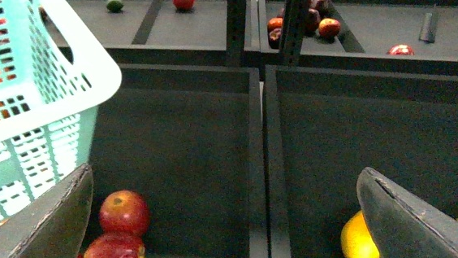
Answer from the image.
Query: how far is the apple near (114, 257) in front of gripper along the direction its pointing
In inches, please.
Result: approx. 8.1 inches
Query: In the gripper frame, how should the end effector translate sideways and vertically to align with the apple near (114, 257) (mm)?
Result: left by 127 millimeters / down by 341 millimeters
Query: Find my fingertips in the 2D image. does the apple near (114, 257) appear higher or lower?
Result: lower
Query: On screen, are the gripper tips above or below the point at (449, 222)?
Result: above
